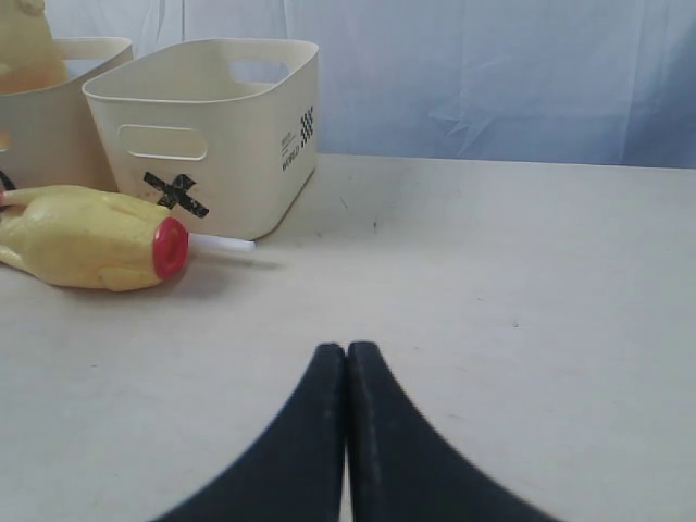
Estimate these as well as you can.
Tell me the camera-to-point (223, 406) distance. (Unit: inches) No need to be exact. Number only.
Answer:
14
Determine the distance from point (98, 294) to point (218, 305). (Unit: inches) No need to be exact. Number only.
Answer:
4
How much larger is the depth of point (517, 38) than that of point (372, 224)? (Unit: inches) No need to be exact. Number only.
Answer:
6
